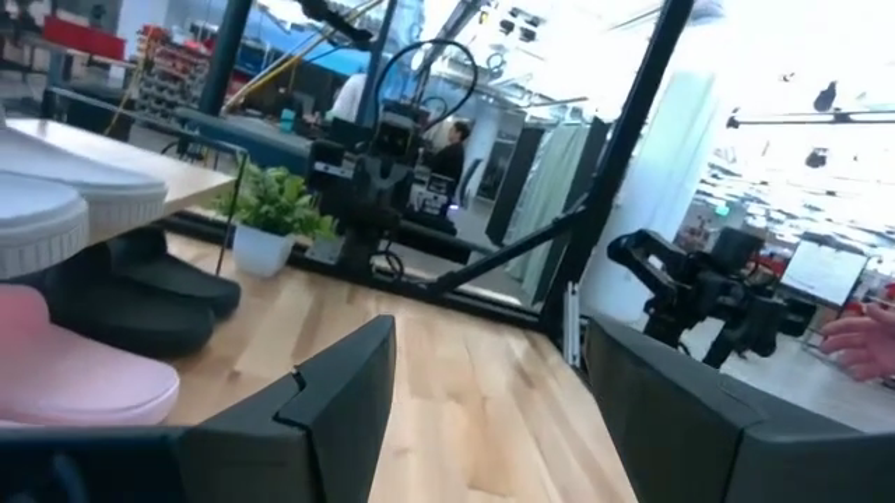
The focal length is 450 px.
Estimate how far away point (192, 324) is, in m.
0.44
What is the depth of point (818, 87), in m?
4.11
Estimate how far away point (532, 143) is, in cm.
508.6
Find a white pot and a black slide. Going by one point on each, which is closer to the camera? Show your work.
White pot: at (262, 249), depth ≈ 65.1 cm
Black slide: at (147, 266), depth ≈ 50.3 cm
Comparison: 50.3 < 65.1
Closer: black slide
